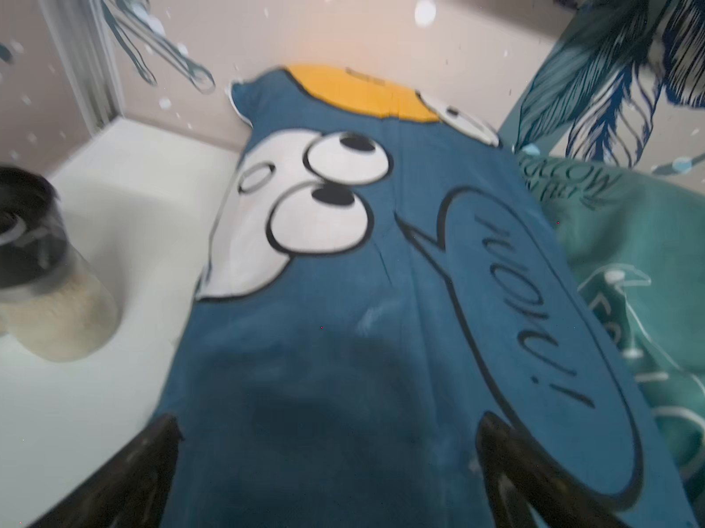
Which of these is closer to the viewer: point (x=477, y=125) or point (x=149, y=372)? Point (x=149, y=372).
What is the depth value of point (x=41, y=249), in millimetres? 145mm.
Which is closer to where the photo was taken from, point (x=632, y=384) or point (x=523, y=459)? Point (x=523, y=459).
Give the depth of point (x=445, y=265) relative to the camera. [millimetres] 167mm.
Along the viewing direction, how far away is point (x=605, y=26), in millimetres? 342mm.
